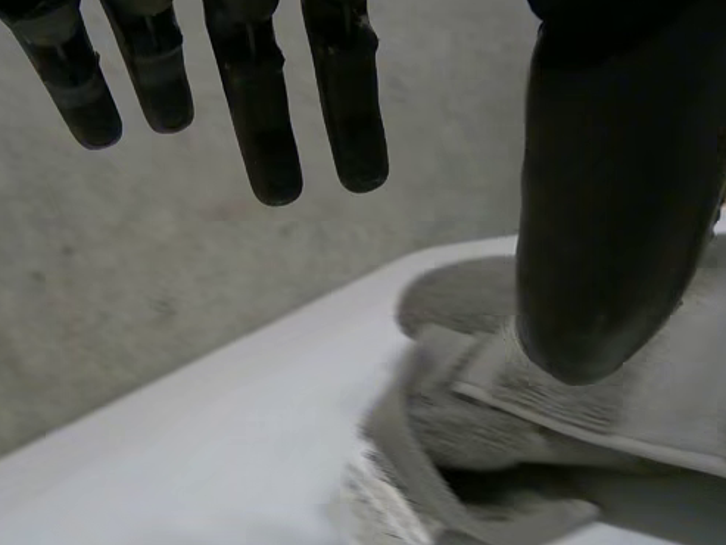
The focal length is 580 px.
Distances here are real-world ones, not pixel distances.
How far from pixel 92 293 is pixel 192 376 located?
0.453ft

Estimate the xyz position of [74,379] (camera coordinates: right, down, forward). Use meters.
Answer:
(-0.301, 0.111, 0.585)

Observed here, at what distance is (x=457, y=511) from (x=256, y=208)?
0.601m

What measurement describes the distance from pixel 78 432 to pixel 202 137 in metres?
0.373

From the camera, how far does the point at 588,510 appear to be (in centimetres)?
22.0

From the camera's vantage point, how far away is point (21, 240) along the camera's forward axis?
56.3cm

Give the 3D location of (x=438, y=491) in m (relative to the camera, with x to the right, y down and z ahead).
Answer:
(0.028, 0.081, 0.211)

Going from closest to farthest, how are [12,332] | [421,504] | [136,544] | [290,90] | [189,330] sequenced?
[421,504] → [136,544] → [12,332] → [189,330] → [290,90]

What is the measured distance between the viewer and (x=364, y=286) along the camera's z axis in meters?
0.813

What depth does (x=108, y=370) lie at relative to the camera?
1.997 feet

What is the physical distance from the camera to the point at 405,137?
0.960 meters

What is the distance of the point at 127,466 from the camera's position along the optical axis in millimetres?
413

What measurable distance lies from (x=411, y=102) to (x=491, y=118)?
0.226 m

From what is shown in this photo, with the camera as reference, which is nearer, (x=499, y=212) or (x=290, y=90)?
(x=290, y=90)

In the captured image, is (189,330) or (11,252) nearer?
(11,252)

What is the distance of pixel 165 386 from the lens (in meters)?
0.599

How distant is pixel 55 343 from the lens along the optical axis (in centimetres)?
57.5

